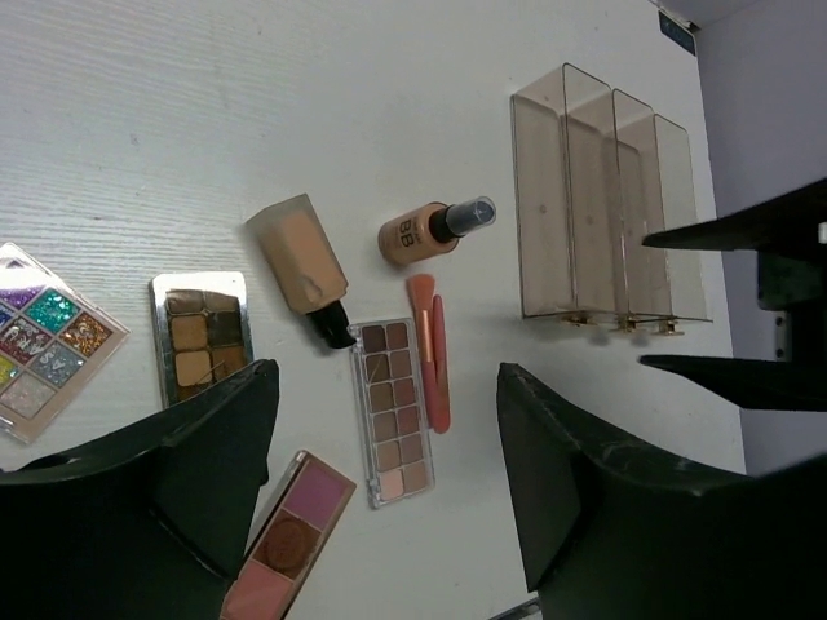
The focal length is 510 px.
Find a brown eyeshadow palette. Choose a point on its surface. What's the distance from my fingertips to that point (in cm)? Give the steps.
Where the fingertips would meet: pixel (385, 372), depth ~ 14.9 cm
Brown eyeshadow palette: pixel (202, 326), depth ~ 29.6 cm
Forward = object depth - fingertip depth = 29.6 - 14.9 = 14.7 cm
Right of the fingertips ~ -11.2 cm
Down from the fingertips ~ -1.0 cm
Total distance = sqrt(forward**2 + right**2 + down**2) = sqrt(14.7**2 + (-11.2)**2 + (-1.0)**2) = 18.5 cm
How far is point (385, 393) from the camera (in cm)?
36.6
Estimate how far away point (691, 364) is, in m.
0.30
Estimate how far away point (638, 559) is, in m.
0.06
